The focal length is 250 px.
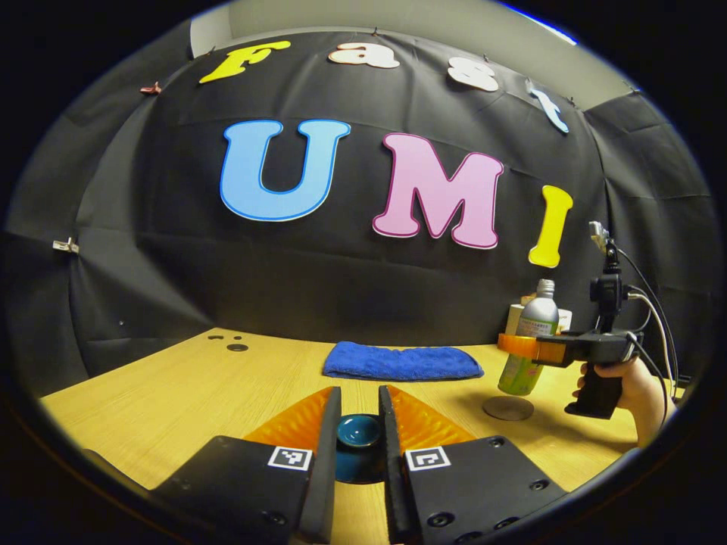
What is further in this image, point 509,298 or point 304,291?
point 509,298

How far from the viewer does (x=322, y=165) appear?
0.56 metres

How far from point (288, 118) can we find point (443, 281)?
68.3cm

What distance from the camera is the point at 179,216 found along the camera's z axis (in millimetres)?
509

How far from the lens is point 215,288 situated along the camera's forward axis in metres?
0.59

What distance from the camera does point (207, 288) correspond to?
0.59 metres

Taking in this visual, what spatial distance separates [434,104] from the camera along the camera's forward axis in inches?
22.94

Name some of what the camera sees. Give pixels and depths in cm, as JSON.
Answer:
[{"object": "teacup lid", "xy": [360, 433], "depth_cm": 10.3}, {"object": "coaster", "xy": [507, 409], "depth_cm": 30.6}, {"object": "folded blue towel", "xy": [401, 361], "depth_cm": 52.4}]

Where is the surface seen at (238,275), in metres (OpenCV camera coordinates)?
(-0.333, 0.006, 0.597)

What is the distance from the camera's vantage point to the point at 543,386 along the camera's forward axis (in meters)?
0.38

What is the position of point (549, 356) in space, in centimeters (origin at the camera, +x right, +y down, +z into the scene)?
(22.8, 11.6, 21.9)

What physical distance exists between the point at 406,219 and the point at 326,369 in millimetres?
449

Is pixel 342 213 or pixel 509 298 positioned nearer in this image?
pixel 342 213

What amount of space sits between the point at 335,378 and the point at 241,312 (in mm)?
356

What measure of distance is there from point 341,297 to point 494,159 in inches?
26.81

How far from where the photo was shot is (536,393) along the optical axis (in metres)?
0.35

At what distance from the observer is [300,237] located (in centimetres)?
59.4

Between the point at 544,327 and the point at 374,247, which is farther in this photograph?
the point at 374,247
